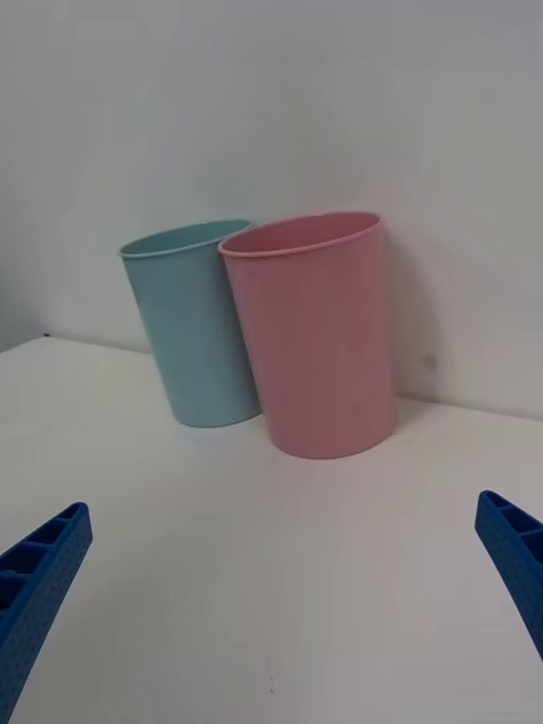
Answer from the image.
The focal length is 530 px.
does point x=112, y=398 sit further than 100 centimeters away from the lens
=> Nope.
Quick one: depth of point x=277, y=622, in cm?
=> 37.4 centimeters.
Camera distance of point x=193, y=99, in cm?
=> 63.2 centimeters.
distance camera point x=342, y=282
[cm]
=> 46.6 centimeters.
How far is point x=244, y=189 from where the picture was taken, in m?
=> 0.646 meters.
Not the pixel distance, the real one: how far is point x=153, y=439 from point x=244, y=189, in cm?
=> 32.8 centimeters.
